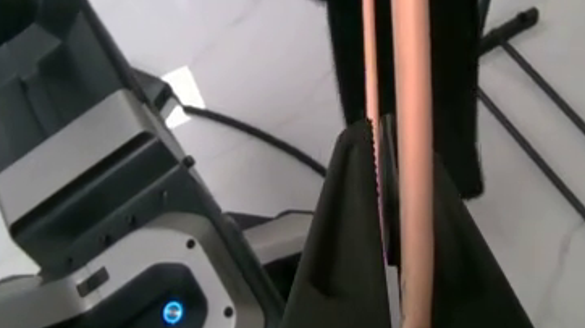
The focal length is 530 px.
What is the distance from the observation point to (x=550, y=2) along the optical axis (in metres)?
1.330

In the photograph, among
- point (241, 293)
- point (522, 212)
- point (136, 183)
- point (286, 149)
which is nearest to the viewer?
point (241, 293)

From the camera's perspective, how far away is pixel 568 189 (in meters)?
1.129

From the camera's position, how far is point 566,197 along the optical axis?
1126 mm

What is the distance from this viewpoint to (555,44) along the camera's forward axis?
128.2 centimetres

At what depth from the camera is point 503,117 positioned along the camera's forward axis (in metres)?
1.223

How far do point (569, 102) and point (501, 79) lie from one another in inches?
6.68

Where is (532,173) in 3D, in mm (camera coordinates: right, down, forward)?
(554, 23, 1163)

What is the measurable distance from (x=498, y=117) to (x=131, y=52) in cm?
100.0

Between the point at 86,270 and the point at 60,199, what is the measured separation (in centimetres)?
6.4

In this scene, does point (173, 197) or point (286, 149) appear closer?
point (173, 197)

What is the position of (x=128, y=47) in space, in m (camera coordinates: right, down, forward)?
(-0.455, -0.327, 1.495)

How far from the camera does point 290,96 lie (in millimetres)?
1352

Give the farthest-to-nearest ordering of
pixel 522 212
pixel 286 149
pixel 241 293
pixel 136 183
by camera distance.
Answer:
pixel 286 149 → pixel 522 212 → pixel 136 183 → pixel 241 293

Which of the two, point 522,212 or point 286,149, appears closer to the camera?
point 522,212

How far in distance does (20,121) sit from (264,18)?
1067mm

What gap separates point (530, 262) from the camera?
109.0 cm

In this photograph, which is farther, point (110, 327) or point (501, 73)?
point (501, 73)

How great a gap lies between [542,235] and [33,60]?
102.7 cm

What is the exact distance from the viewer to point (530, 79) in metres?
1.253

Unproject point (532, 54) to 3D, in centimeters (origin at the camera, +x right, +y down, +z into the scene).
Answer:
(61.5, -28.1, 128.3)

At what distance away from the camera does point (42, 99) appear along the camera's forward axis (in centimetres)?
47.7

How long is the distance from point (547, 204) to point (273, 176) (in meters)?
0.631
